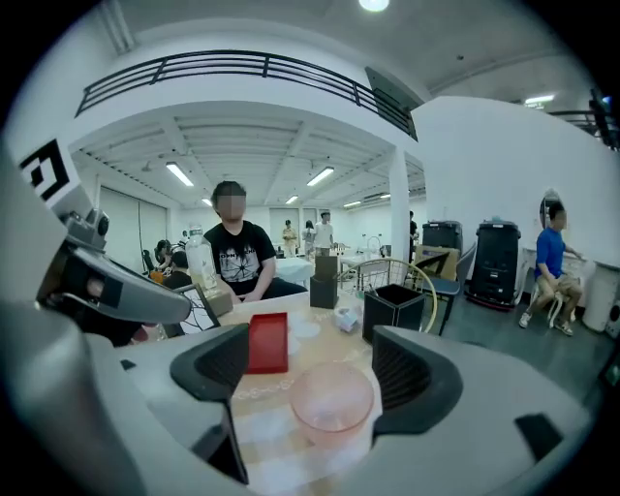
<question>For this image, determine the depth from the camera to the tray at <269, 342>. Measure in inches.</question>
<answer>11.6</answer>
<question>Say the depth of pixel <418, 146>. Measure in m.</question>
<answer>2.302</answer>
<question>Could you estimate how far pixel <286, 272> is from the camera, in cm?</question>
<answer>201.8</answer>
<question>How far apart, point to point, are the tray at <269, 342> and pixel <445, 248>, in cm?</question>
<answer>217.6</answer>
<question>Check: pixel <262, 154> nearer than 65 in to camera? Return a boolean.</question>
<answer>False</answer>
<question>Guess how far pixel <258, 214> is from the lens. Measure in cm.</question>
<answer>472.4</answer>
